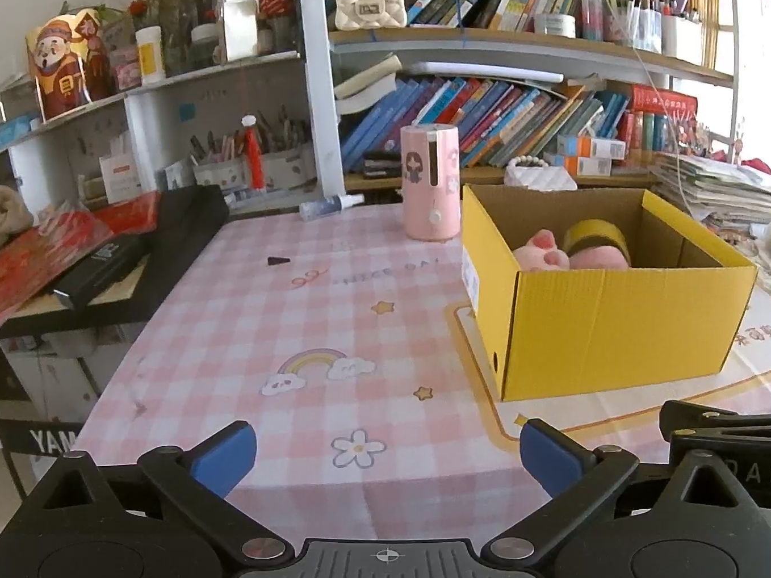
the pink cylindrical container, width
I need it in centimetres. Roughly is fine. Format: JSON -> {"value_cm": 8}
